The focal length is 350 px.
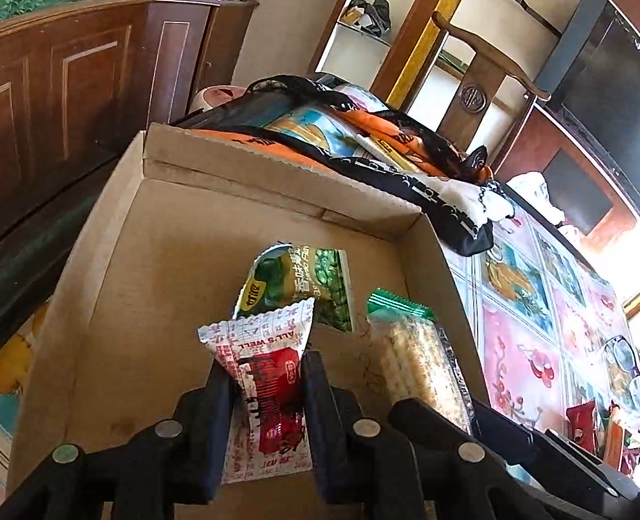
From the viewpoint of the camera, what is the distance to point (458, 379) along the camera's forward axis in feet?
0.468

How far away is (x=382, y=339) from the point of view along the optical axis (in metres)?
0.151

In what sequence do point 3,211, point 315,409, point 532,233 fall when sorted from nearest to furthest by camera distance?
point 315,409, point 532,233, point 3,211

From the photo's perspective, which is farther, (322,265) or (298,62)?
(298,62)

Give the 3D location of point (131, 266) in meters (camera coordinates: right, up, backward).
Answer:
(-0.096, -0.003, -0.159)

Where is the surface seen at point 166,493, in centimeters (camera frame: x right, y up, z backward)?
(-3.1, -5.0, -5.6)

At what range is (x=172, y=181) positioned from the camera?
0.680ft

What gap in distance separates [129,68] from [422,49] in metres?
1.128

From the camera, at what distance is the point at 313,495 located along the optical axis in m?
0.128

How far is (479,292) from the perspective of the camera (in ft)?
0.998

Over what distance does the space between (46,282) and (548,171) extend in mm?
1868

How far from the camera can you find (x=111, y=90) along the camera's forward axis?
2.970 ft

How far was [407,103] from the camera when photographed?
97.6cm

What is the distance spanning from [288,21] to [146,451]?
1.662 m

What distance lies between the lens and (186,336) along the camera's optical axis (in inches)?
5.92

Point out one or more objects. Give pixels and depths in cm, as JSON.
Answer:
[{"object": "red-and-white sachet", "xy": [267, 388], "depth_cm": 10.5}, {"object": "cardboard box", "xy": [137, 321], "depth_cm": 14.4}, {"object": "green snack bag", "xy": [306, 282], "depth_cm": 16.7}]

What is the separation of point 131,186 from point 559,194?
1901mm

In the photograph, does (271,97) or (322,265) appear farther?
(271,97)
